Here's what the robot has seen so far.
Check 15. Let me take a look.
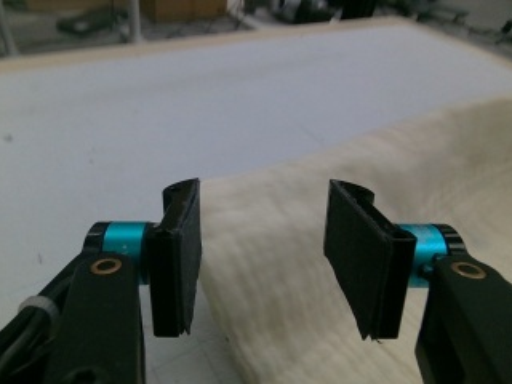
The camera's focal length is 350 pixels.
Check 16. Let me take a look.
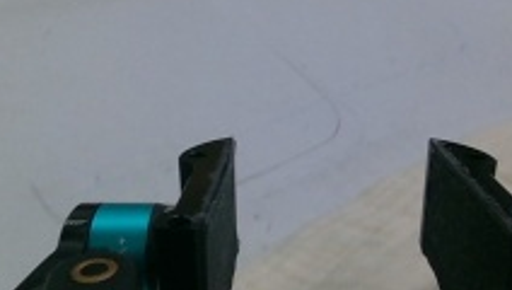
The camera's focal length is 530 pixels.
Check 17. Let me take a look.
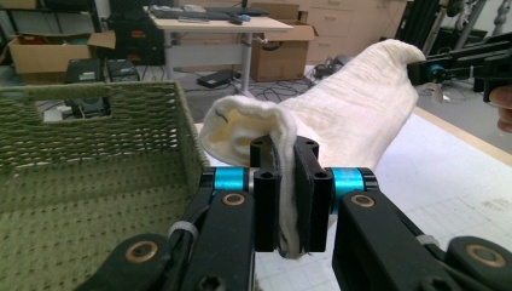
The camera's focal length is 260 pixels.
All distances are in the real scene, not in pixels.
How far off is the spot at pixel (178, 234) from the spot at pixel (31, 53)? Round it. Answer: 260cm
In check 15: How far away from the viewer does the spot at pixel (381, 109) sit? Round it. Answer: 31cm
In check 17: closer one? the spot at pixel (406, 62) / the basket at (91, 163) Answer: the spot at pixel (406, 62)
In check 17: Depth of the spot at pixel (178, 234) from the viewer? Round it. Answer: 6cm
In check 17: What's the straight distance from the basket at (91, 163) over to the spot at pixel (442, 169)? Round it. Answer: 58cm
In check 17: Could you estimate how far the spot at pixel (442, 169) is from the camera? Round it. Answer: 47cm
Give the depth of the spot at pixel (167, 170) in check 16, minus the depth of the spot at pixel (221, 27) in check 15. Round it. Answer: -200cm
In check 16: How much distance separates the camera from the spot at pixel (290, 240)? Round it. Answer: 20cm
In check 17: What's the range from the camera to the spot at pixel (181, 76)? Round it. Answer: 247cm
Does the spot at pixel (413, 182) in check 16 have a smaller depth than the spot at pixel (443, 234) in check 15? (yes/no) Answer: no
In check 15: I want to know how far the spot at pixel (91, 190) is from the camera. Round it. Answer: 19cm
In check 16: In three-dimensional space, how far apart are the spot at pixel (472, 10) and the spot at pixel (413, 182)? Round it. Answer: 20cm
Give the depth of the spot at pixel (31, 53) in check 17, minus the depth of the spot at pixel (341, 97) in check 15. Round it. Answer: 163cm
